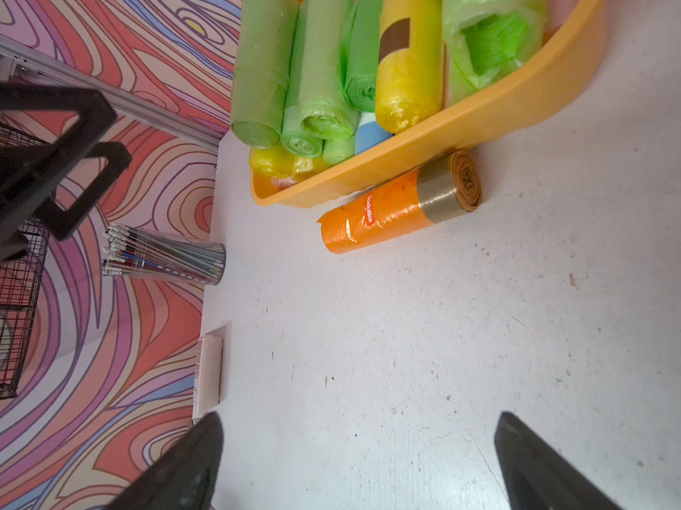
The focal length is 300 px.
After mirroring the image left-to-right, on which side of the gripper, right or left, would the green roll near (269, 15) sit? right
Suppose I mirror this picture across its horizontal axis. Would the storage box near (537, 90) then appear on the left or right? right
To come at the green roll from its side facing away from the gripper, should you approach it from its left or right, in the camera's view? left
